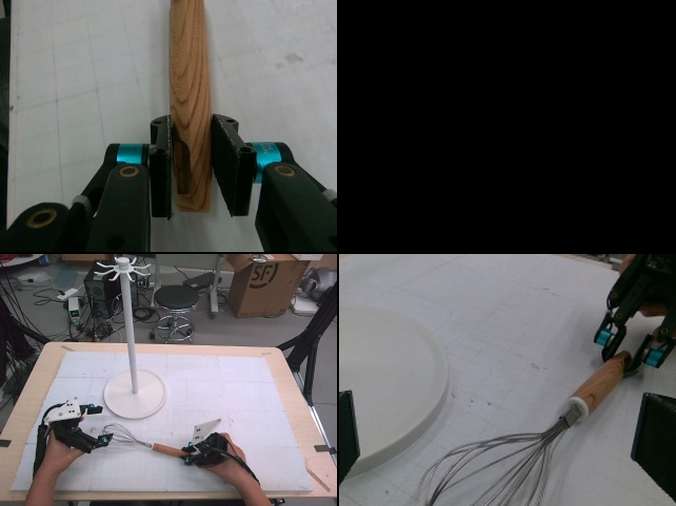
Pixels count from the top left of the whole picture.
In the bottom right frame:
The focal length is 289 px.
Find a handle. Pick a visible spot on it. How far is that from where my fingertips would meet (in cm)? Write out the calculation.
Where the fingertips would meet: at (491, 406), depth ≈ 11.4 cm
Handle: at (599, 381), depth ≈ 24.0 cm
Ahead = object depth − fingertip depth = 24.0 − 11.4 = 12.6 cm
Right of the fingertips ≈ 10.2 cm
Down from the fingertips ≈ -1.3 cm
Straight-line distance = √(ahead² + right² + down²) = √(12.6² + 10.2² + (-1.3)²) = 16.3 cm
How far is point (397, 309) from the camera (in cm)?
33.9
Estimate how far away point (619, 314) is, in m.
0.283
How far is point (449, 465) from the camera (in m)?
0.188
